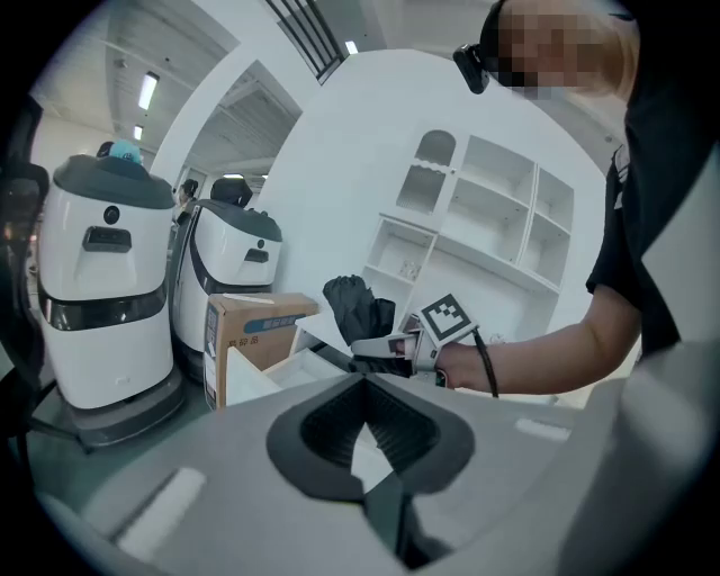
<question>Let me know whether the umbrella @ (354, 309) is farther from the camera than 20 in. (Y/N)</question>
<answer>N.</answer>
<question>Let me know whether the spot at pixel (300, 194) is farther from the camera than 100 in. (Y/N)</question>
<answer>N.</answer>
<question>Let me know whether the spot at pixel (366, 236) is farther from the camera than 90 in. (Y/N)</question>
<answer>N.</answer>
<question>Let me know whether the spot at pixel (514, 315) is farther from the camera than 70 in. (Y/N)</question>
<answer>N.</answer>
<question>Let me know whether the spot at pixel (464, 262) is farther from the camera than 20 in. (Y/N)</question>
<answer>Y.</answer>
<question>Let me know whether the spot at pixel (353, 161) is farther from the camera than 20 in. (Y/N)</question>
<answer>Y.</answer>
